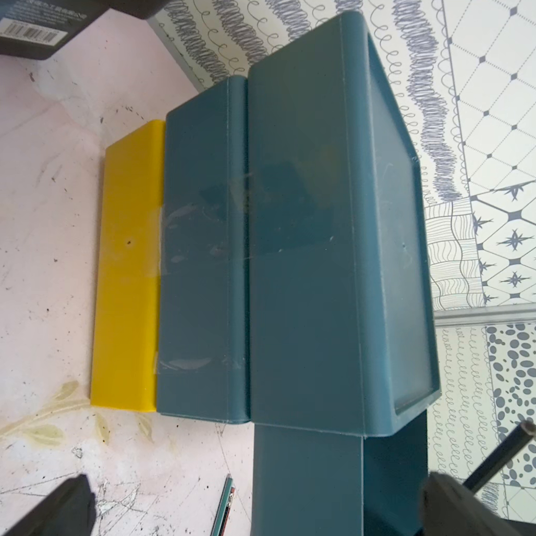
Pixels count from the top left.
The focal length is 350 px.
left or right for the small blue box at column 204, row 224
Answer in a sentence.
The lateral correction needed for the small blue box at column 204, row 224 is to the left.
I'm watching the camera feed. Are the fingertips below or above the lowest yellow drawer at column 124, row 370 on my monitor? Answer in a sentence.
The fingertips appear below the lowest yellow drawer at column 124, row 370 in the image.
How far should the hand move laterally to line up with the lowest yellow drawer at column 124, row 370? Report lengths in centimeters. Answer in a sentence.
Laterally, the lowest yellow drawer at column 124, row 370 lies away from the gripper tips by 9.3 cm to the left.
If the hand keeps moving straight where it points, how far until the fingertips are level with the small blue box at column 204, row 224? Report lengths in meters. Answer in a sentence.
To be level with the small blue box at column 204, row 224, the gripper must still advance 0.155 m.
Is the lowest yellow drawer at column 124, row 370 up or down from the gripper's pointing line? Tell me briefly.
Go down.
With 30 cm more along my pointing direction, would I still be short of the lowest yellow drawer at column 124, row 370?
no
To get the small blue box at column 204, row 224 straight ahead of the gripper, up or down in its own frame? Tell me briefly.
It's up.
